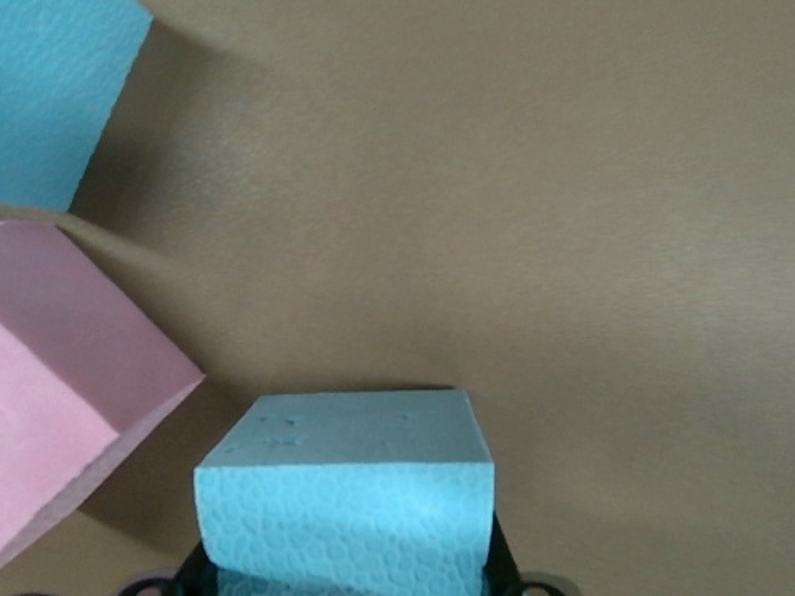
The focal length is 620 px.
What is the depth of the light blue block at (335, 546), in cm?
13.1
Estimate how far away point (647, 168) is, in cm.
17.5
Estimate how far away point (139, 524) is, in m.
0.190
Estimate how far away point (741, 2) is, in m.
0.169
